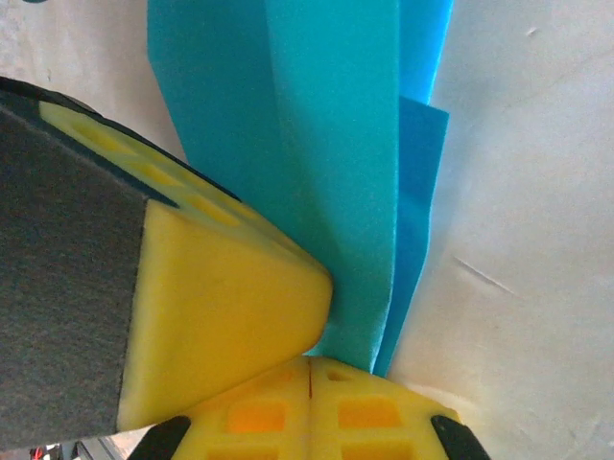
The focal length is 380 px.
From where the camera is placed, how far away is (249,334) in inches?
2.57

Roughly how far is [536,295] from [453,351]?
19mm

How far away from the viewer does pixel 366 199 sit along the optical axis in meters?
0.075

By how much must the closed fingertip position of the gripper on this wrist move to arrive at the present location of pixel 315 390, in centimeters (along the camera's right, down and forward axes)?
(0.1, -0.5, -2.1)

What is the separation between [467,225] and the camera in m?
0.065

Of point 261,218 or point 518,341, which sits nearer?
point 518,341

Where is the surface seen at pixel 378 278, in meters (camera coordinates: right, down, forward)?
(0.014, 0.009, 0.076)

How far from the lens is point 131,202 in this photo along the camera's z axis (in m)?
0.052

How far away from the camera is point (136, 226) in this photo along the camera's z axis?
53 millimetres

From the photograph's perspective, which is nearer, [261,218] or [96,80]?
[261,218]

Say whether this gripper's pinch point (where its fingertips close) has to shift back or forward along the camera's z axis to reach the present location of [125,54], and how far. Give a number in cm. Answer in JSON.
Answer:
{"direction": "forward", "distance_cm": 3.7}

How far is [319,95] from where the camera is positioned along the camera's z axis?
7.7cm

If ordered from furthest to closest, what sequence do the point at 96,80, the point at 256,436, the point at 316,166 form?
the point at 96,80 > the point at 316,166 > the point at 256,436

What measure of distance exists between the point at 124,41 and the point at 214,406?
12.5 cm

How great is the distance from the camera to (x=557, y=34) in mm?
52

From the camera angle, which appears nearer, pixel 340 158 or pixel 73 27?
pixel 340 158

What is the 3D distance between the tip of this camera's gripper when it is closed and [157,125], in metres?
0.093

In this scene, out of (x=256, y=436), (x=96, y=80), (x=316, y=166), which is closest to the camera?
(x=256, y=436)

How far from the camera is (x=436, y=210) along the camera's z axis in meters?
0.068

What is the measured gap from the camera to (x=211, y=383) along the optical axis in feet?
0.205

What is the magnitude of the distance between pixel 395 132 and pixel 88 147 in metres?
0.052

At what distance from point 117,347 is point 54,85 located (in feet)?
0.591

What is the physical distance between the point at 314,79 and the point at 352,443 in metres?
0.067

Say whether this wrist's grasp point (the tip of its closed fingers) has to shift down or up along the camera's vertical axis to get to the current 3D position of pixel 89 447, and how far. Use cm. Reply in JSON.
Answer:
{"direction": "down", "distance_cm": 11.0}

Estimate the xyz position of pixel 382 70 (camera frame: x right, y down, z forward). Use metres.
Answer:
(0.013, -0.029, 0.067)

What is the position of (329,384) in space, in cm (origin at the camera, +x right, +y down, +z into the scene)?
(0.4, 3.0, 7.5)
